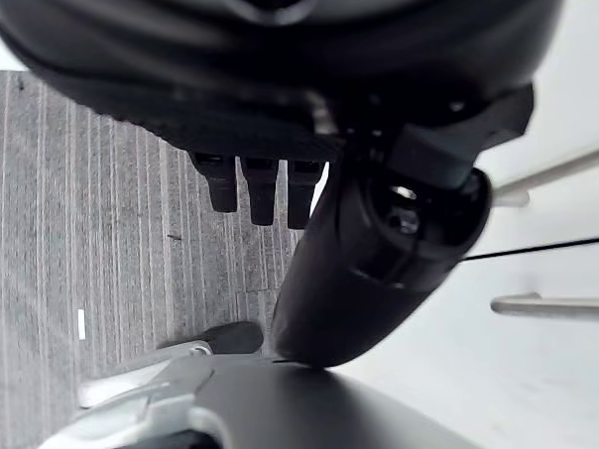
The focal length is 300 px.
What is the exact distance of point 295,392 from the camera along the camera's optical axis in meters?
0.076

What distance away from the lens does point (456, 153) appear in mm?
53

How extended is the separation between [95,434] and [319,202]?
0.337 feet

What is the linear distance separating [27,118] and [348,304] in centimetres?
77.9

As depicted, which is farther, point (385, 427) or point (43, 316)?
point (43, 316)

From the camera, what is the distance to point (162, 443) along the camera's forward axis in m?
0.070

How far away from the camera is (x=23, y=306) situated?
55.4 cm

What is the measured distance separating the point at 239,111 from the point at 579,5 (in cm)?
18.5

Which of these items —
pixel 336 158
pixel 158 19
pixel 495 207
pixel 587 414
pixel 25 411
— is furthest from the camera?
pixel 25 411

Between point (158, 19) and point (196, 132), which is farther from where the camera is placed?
point (196, 132)

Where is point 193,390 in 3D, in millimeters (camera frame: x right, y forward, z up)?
(-25, 71, -39)

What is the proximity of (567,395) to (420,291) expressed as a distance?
0.160 m

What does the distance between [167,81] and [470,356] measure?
24.7 centimetres

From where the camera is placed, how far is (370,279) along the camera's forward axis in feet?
0.196

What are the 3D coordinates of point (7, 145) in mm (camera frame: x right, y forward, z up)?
(-543, 583, 147)

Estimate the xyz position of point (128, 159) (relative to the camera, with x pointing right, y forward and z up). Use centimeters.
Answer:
(-34.0, 62.0, 13.0)

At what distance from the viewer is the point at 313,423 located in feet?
0.225

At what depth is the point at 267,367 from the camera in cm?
8.4

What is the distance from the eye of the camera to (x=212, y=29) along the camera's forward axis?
45 millimetres

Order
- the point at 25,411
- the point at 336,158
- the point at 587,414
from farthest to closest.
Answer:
the point at 25,411 > the point at 587,414 > the point at 336,158

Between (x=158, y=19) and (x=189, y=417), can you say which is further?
(x=189, y=417)

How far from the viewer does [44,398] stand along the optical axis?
54.4 centimetres

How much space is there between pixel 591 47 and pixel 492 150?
0.213 ft
